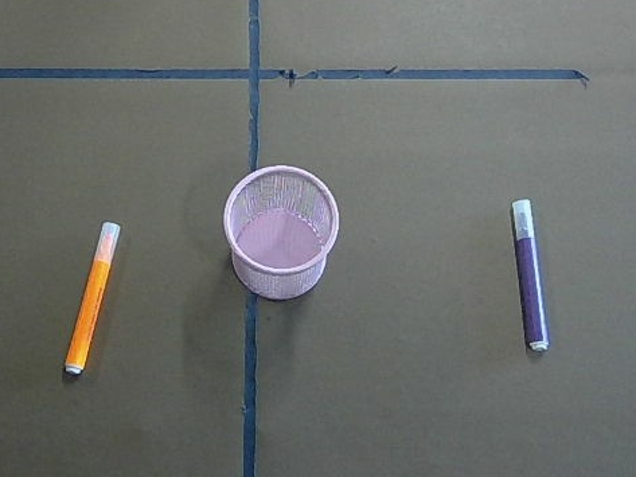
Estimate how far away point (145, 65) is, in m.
0.90
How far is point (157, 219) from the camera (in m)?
0.85
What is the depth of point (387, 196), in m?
0.86
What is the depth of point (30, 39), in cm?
90.7
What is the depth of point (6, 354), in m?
0.80
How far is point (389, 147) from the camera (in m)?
0.87
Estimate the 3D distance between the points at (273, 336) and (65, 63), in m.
0.33
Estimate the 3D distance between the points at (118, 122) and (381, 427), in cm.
36.5
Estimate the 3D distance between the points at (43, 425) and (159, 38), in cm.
37.5
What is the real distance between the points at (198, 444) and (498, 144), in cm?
38.3
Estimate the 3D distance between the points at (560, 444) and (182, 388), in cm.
31.9
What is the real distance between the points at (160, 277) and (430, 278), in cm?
23.8
